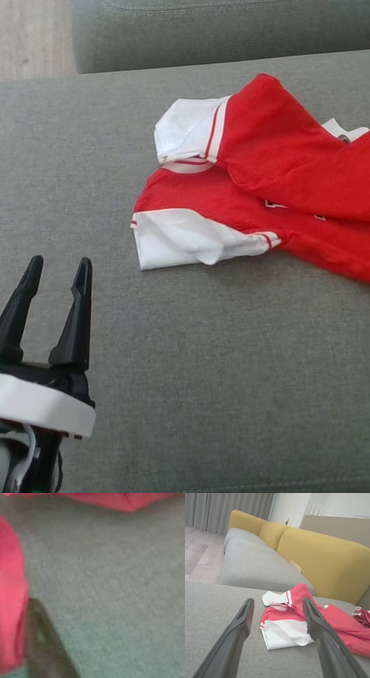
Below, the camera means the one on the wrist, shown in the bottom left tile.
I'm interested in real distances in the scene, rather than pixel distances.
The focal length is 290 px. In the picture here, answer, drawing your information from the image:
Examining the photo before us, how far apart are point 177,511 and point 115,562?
62 millimetres

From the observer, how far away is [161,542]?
7.84 inches

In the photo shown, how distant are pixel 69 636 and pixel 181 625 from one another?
0.06 m

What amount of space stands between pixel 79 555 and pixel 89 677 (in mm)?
72

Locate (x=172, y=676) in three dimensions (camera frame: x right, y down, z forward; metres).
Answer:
(0.037, 0.044, 0.158)

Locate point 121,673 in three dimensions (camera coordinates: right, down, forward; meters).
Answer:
(0.013, 0.043, 0.152)

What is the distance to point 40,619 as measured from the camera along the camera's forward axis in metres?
0.09

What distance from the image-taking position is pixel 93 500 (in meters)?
0.18

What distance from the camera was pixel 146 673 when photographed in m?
0.16

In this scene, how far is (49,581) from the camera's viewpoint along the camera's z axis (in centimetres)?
16.7

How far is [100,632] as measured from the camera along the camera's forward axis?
0.16 meters

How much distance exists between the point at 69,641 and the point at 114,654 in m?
0.02

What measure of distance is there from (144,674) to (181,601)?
0.157 ft

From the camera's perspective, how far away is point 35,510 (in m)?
0.19

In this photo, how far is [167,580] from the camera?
186 mm

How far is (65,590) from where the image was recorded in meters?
0.17

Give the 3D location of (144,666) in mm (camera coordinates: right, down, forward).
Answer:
(24, 40, 157)

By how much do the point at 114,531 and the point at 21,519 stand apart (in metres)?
0.06
